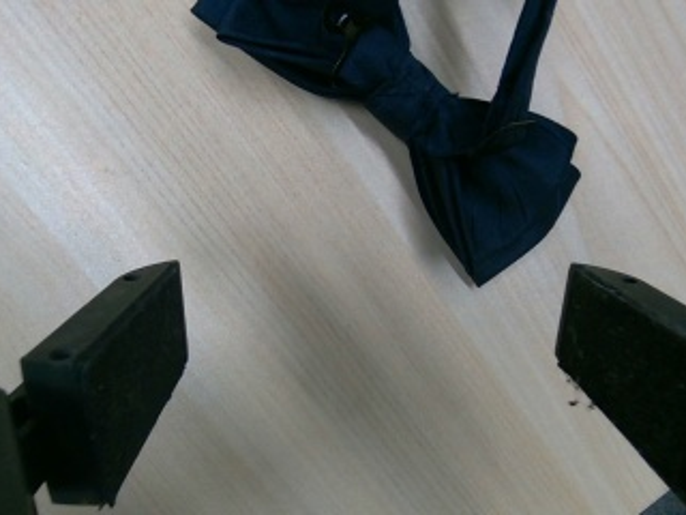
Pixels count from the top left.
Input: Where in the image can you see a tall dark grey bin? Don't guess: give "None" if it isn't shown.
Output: None
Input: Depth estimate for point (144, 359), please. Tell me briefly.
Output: Point (144, 359) sits about 7.8 centimetres away.
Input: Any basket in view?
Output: No
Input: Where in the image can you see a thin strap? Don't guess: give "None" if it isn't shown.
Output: (526, 50)
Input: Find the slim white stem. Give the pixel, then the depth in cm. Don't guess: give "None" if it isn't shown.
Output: None
